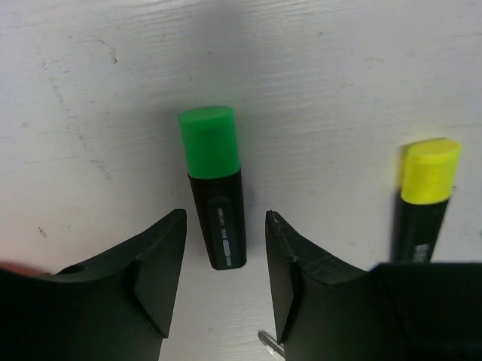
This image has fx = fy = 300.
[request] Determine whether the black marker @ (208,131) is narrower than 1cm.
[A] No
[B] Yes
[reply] A
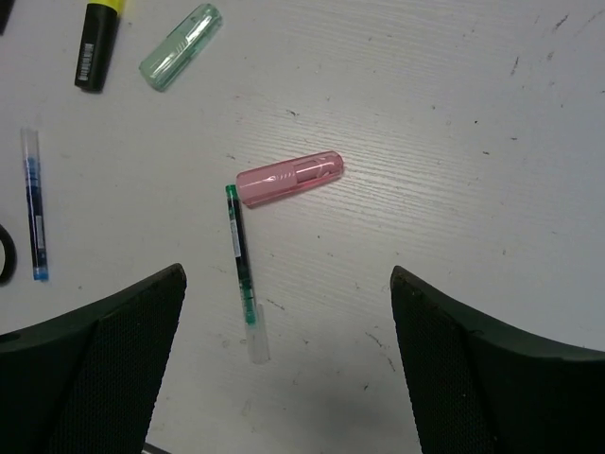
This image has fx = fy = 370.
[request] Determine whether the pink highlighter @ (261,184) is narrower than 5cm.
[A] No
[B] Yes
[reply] B
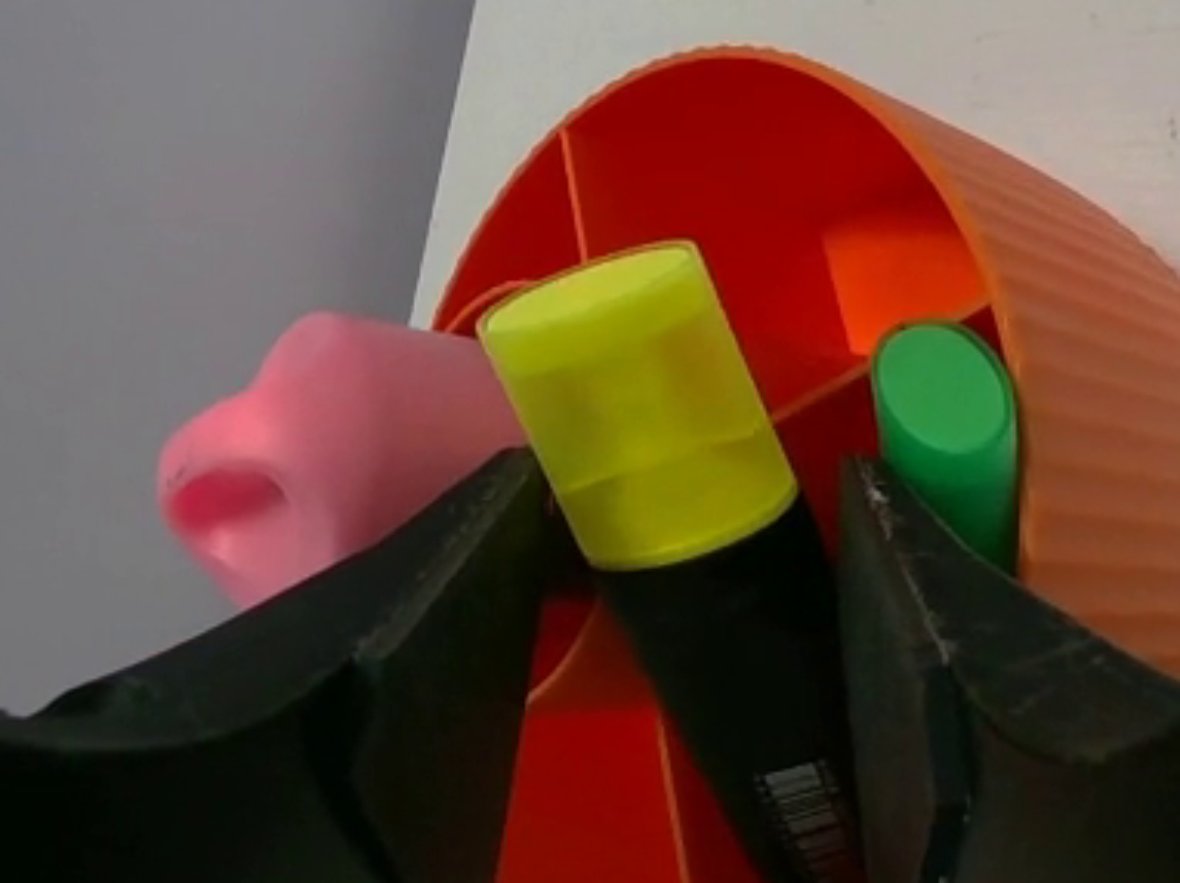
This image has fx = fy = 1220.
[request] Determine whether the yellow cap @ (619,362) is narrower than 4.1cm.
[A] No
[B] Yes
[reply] B
